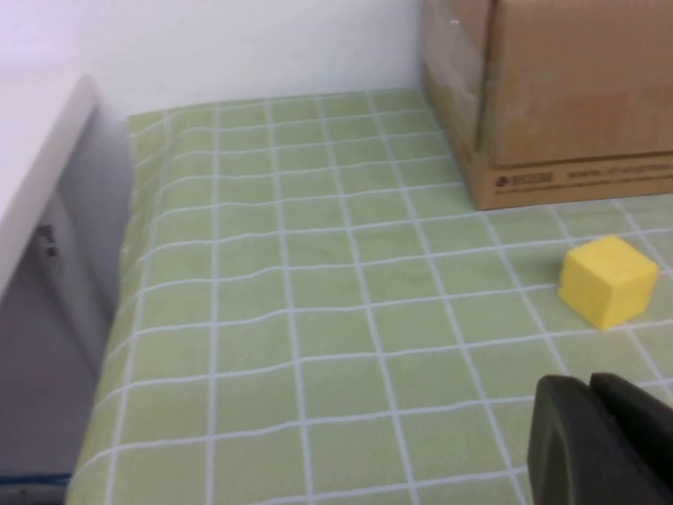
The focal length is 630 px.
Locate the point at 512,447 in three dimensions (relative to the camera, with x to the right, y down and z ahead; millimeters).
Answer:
(91, 94, 322)

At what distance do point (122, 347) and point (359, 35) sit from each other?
0.372 m

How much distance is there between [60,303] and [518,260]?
50.4 cm

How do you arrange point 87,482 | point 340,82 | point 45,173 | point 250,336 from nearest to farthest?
point 87,482, point 250,336, point 45,173, point 340,82

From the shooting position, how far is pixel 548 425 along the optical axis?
0.102 metres

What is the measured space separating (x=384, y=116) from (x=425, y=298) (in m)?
0.244

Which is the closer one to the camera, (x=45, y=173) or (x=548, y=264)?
(x=548, y=264)

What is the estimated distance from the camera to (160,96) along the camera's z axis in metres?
0.630

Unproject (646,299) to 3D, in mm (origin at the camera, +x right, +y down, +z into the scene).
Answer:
(187, 23, 382)

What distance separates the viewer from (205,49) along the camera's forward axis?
0.601 meters

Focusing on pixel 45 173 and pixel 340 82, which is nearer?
pixel 45 173

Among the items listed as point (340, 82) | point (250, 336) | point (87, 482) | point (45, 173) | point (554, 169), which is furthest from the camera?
point (340, 82)

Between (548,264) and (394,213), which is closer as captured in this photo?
(548,264)

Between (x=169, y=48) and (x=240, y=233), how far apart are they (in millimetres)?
238

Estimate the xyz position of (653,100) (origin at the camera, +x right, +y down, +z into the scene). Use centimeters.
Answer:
(20.8, -10.4, 41.4)

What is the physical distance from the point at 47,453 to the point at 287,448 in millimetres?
698

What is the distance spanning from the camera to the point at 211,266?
43.7 centimetres

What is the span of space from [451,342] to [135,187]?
33.1 cm

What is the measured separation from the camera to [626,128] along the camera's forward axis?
428 millimetres

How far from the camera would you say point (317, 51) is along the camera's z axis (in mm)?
609

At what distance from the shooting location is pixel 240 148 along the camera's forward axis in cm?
55.7

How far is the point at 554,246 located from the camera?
438 mm

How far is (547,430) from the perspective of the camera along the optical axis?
10.3cm
